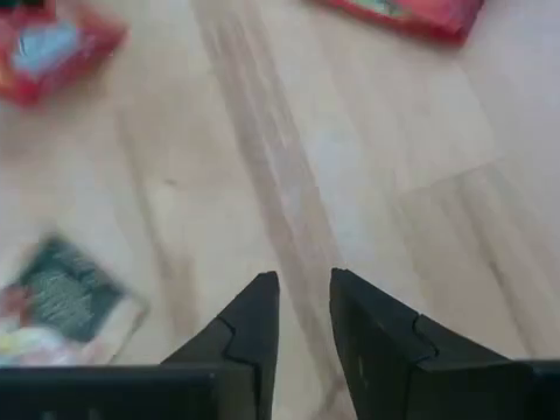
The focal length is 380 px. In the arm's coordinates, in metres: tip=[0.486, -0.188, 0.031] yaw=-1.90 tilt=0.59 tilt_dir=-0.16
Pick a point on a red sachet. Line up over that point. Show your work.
Red sachet: pixel (440, 19)
Spot straight below the gripper: (302, 285)
Offset right in the picture ≈ 0.054 m
Offset up in the picture ≈ 0.097 m
Picture right, in the arm's axes = (cos(yaw), sin(yaw)) = (cos(-1.90), sin(-1.90)) = (-0.323, -0.946)
Picture up, in the arm's axes = (-sin(yaw), cos(yaw)) = (0.946, -0.323)
Move = offset right * picture right + offset up * picture up = 0.054 * (-0.323, -0.946) + 0.097 * (0.946, -0.323) = (0.074, -0.082) m
New position = tip + move = (0.486, -0.188) + (0.074, -0.082) = (0.560, -0.270) m
Distance to move = sqrt(0.074^2 + (-0.082)^2) = 0.110 m
Already lined up (within 0.02 m)? 0.110 >= 0.02, so no
